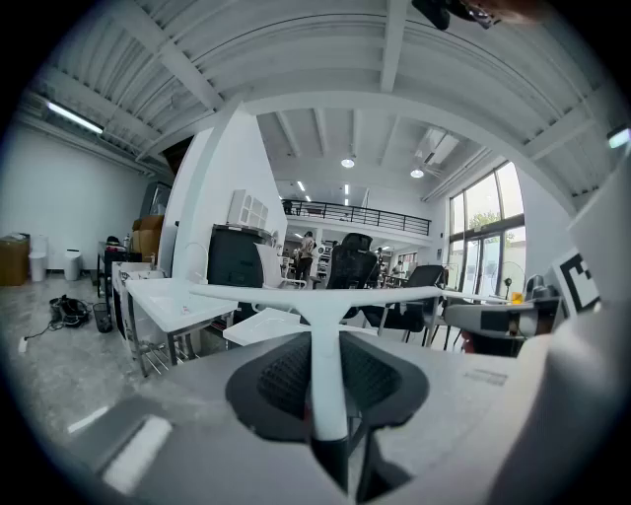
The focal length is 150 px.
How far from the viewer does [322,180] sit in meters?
6.129

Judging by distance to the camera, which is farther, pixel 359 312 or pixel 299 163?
pixel 299 163

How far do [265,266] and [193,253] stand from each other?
25.93 inches

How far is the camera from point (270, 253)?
1328 mm

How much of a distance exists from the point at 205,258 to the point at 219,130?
1.250 meters

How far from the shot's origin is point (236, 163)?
223.9 centimetres

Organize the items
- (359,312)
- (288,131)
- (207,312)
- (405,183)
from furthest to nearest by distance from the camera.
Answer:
(405,183) → (288,131) → (359,312) → (207,312)

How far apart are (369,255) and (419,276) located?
569 mm

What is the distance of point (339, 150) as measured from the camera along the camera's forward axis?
558.1 centimetres

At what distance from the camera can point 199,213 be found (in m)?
1.040

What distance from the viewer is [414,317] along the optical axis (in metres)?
1.099

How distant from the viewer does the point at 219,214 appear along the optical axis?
220.8cm

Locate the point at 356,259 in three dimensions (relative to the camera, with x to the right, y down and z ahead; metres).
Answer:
(0.352, 0.035, 1.361)

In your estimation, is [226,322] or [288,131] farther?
[288,131]

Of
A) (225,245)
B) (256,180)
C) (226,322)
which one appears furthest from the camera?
(256,180)

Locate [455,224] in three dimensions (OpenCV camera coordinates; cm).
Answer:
(503.5, -116.9, 425.2)

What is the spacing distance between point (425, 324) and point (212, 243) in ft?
6.726

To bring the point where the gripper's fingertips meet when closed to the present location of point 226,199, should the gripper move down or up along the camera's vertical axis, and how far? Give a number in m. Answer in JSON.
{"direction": "up", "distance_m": 1.046}

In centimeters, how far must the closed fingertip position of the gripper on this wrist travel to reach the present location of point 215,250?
152.3

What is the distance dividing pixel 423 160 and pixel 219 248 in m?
5.857

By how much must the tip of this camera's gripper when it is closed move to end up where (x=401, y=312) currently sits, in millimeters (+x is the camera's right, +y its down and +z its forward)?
(792, 487, 1167)

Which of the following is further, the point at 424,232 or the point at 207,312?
the point at 424,232

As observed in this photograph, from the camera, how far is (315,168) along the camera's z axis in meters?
6.089

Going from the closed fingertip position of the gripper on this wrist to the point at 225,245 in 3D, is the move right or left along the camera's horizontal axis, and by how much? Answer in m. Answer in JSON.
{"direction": "left", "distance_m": 0.888}

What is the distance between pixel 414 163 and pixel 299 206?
17.374 ft

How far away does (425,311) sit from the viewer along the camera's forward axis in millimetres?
1045

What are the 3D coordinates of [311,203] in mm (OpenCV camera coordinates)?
(-354, -2445, 6688)
